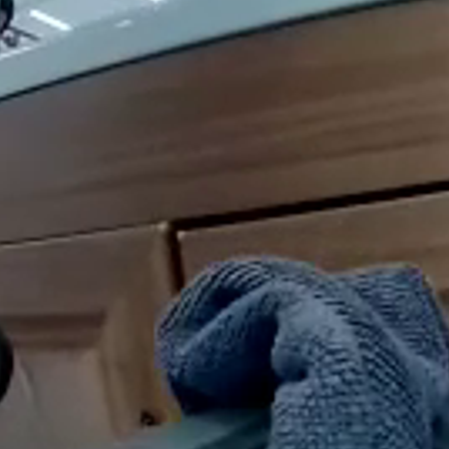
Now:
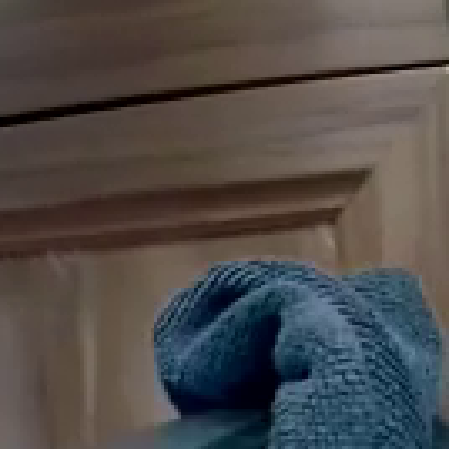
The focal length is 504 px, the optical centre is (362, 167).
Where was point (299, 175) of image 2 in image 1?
out of view
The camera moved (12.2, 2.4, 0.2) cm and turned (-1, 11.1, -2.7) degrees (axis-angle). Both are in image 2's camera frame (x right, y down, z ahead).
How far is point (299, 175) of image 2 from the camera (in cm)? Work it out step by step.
Same point in image 1: out of view, so can't triangulate
Estimated depth ~ 18.2 cm
